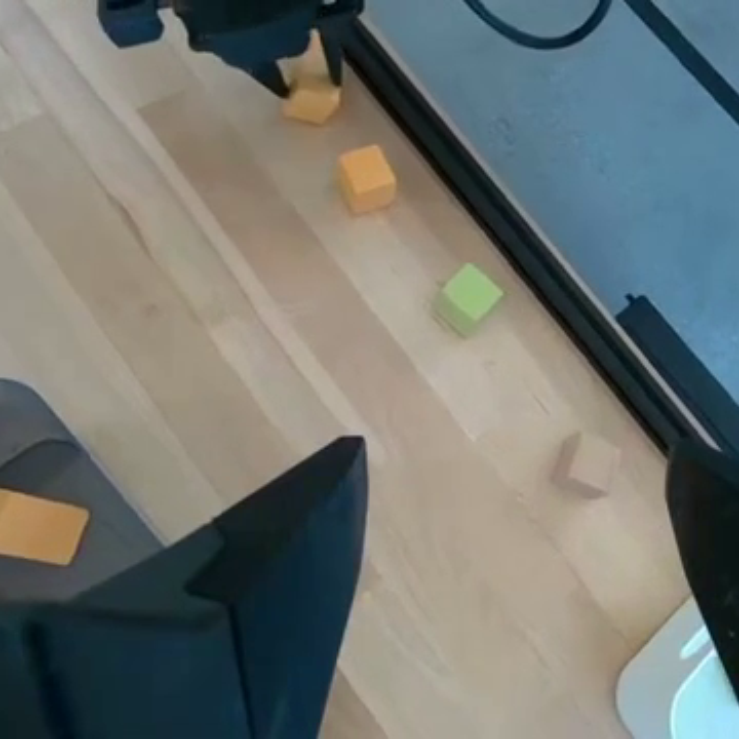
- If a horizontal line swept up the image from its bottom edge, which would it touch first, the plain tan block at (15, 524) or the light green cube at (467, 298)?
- The plain tan block.
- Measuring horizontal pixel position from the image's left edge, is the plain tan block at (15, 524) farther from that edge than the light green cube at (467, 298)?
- No.
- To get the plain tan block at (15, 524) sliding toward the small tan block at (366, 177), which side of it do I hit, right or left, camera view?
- Left.
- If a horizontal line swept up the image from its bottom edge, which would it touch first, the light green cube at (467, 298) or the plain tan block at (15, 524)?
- The plain tan block.
